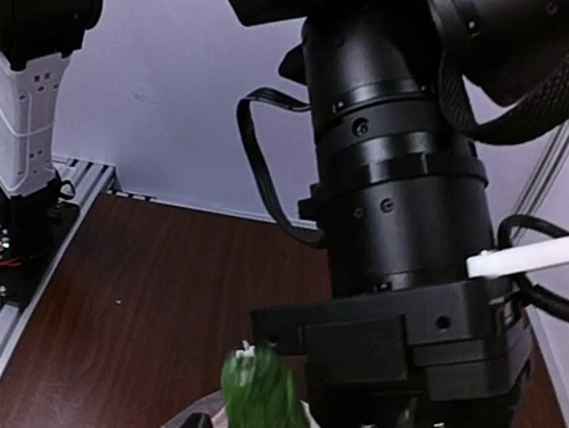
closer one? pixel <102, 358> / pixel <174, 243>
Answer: Pixel <102, 358>.
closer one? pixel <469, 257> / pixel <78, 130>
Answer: Pixel <469, 257>.
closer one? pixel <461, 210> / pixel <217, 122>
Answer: Pixel <461, 210>.
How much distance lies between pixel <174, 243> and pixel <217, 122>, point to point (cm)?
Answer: ~19.2 centimetres.
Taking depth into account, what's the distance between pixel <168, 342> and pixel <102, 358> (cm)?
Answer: ~8.1 centimetres.
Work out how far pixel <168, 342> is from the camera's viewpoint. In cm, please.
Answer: ~50.3 centimetres.
